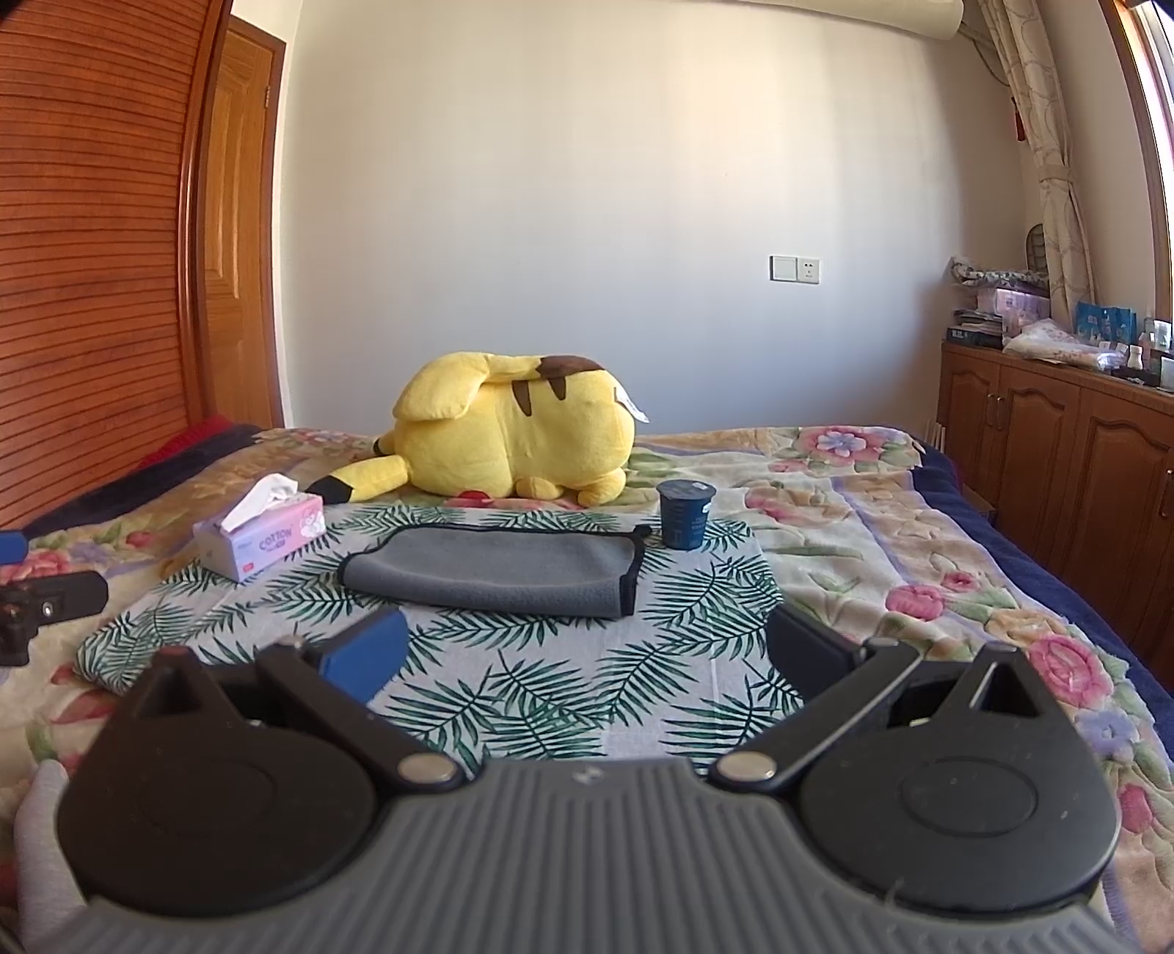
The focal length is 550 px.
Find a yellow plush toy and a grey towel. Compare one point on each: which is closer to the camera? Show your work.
Yellow plush toy: pixel (499, 425), depth ≈ 78.7 cm
Grey towel: pixel (438, 564), depth ≈ 53.3 cm
Comparison: 53.3 < 78.7
Closer: grey towel
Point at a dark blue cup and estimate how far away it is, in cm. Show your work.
Location: (682, 498)
Edge pixels: (686, 480), (686, 550)
Size in pixels = 550 − 480 = 70 px
Actual size ≈ 7.8 cm
Depth = focal length × actual size / size in pixels = 550 × 7.8 / 70 = 61.3 cm
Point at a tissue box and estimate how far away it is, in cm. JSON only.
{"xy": [266, 538], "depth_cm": 52.0}
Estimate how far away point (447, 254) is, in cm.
167.0
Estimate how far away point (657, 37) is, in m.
1.360
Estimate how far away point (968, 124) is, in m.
1.273
